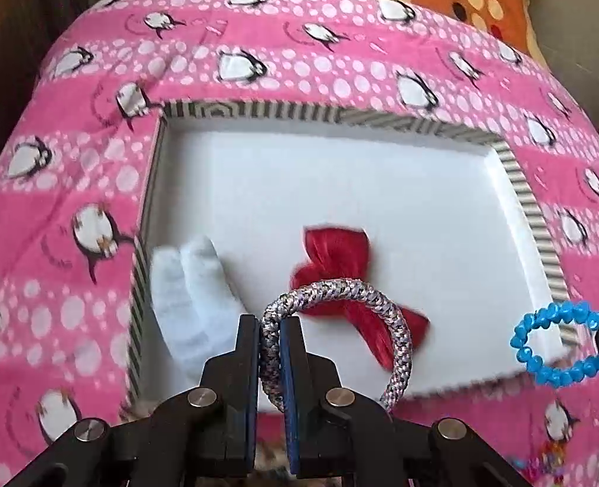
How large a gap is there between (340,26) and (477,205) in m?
0.267

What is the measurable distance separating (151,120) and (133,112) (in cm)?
2.4

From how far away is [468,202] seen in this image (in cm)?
31.8

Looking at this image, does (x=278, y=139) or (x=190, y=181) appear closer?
(x=190, y=181)

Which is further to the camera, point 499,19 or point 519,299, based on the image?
point 499,19

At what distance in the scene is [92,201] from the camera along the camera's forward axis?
245 mm

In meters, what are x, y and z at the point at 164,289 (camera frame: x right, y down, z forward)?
(-0.075, 0.026, 0.191)

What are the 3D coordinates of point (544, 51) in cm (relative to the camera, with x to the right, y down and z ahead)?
(64.3, -48.3, 68.1)

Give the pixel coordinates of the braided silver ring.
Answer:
(334, 333)

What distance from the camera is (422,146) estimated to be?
0.337 m

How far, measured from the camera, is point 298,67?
35.2 cm

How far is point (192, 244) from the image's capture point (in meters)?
0.213

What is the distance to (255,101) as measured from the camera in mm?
277

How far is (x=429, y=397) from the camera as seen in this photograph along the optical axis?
8.99 inches

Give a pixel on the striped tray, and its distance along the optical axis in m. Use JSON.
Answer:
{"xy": [516, 186], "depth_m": 0.311}

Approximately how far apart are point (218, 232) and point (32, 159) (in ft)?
0.596

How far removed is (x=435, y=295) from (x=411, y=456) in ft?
0.703

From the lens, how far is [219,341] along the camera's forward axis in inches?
7.26

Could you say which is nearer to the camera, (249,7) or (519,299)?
(519,299)
